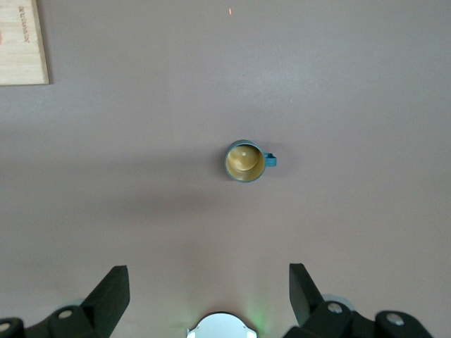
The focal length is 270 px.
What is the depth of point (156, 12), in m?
0.581
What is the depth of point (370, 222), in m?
0.664
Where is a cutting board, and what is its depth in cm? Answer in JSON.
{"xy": [22, 56], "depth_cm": 60.2}
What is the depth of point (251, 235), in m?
0.684
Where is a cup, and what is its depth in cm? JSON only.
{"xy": [246, 163], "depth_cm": 64.1}
